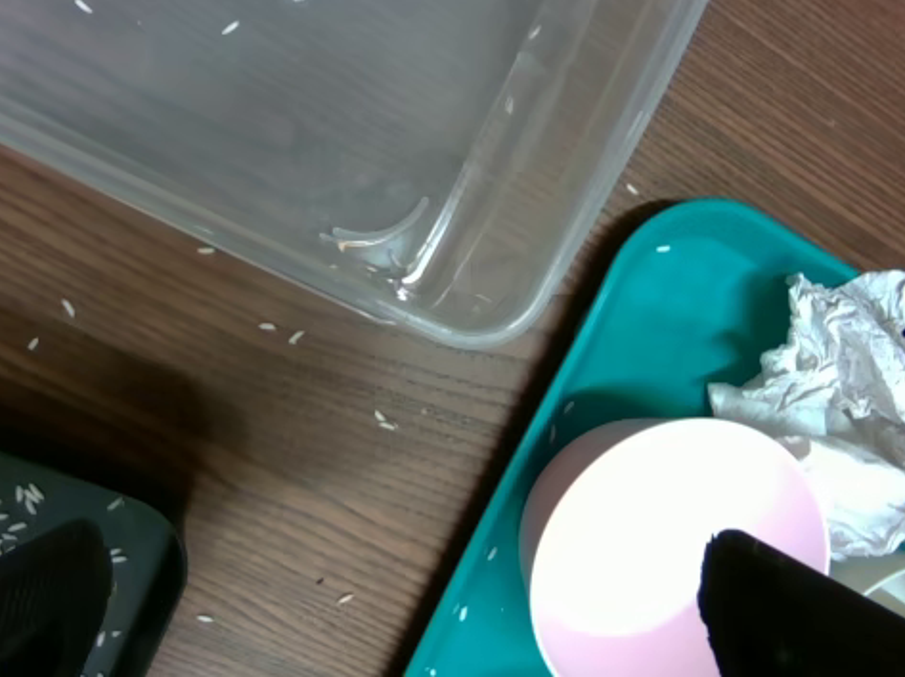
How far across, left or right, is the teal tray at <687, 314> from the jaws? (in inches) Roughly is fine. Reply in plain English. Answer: The side offset from the fingertips to the teal tray at <687, 314> works out to 5 inches to the right.
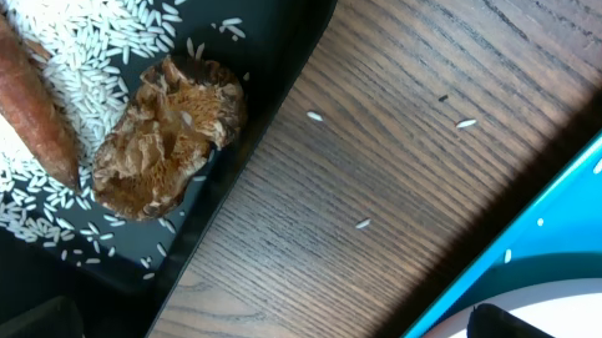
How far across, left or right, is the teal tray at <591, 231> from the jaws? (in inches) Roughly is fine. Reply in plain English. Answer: The side offset from the fingertips to the teal tray at <591, 231> works out to 5 inches to the right.
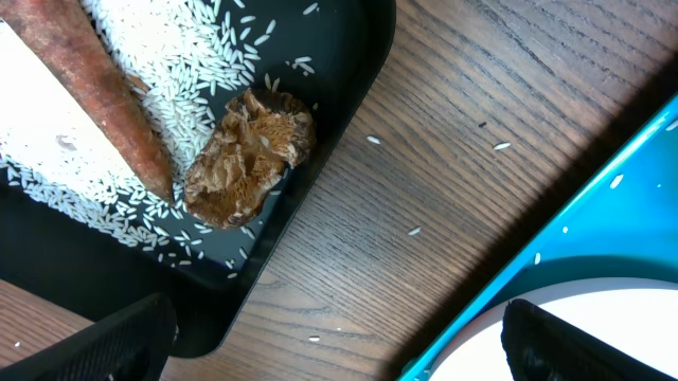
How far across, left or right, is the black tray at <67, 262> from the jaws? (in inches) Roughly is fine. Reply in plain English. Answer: The side offset from the fingertips to the black tray at <67, 262> works out to 5 inches to the left.
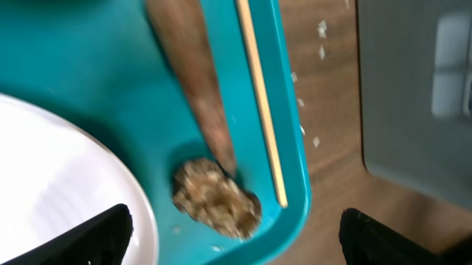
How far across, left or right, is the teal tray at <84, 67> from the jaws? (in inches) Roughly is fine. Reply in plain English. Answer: The side offset from the fingertips to the teal tray at <84, 67> works out to 3 inches to the left.
